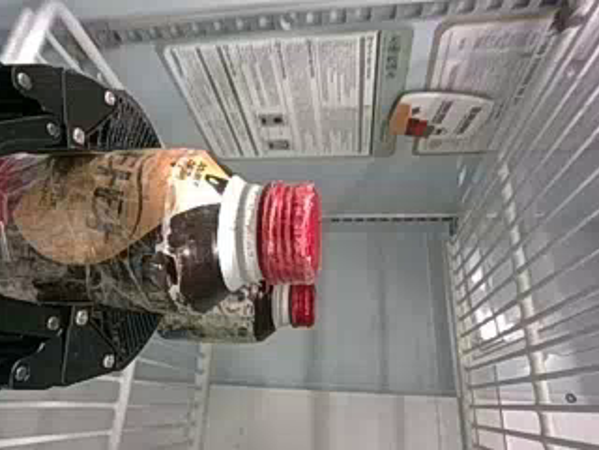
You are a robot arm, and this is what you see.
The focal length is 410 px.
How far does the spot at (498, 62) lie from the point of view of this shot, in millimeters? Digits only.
261
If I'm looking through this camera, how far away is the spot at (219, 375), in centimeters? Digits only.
45.6
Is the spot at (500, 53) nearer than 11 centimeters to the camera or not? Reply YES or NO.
NO
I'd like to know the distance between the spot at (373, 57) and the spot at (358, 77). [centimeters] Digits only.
2.0
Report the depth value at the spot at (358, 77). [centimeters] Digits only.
27.8
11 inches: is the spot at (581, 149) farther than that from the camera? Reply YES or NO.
NO
